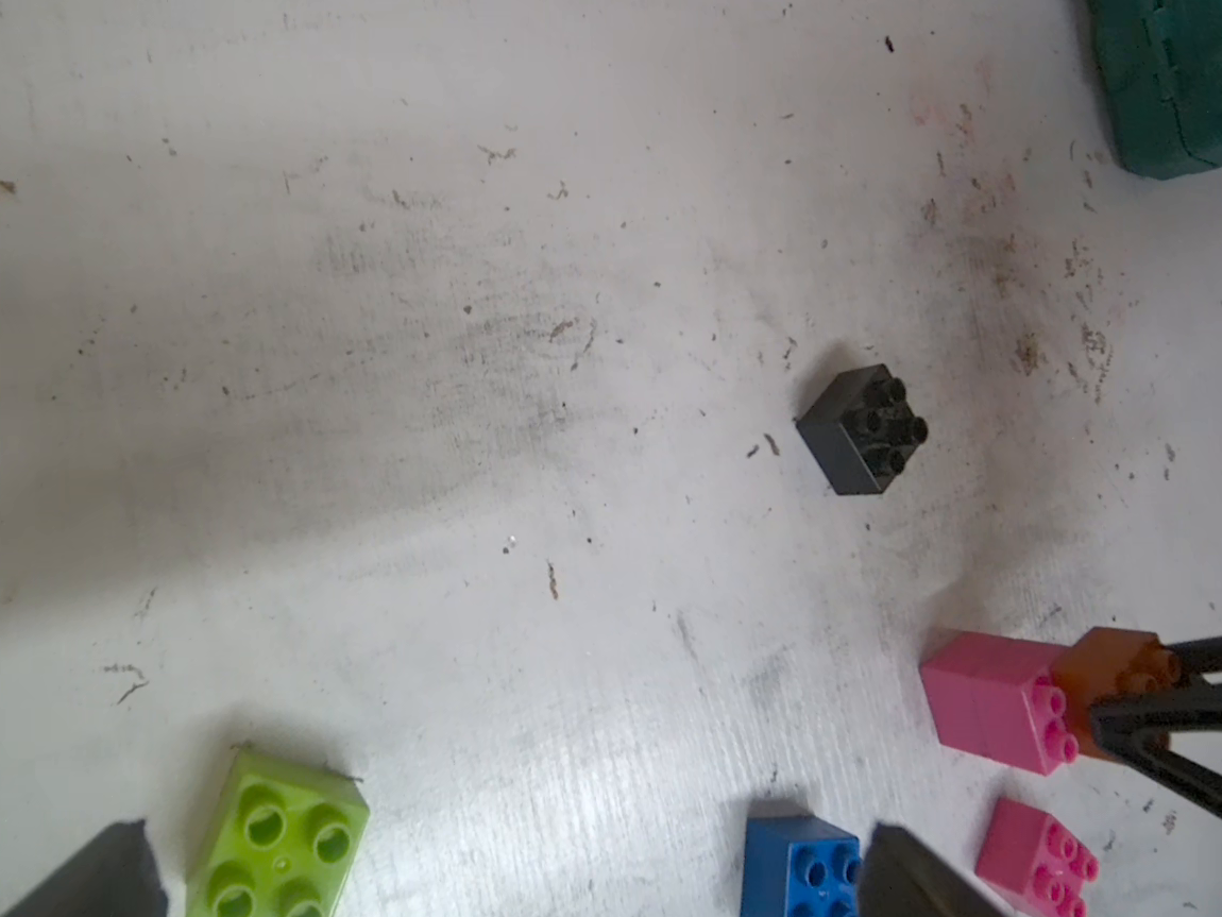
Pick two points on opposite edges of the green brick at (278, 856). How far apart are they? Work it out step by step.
True size ~ 3.4 cm
Edge pixels: (207, 831), (348, 881)
Apparent size = sqrt((348 - 207)**2 + (881 - 831)**2) = 150 px
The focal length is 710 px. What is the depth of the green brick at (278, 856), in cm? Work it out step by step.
Distance = focal length * true size / apparent size = 710 * 3.4 / 150 = 16.1 cm
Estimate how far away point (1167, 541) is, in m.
0.346
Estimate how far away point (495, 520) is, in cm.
20.8
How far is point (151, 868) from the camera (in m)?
0.095
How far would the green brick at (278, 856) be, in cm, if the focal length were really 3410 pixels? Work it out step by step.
Distance = focal length * true size / apparent size = 3410 * 3.4 / 150 = 77.3 cm
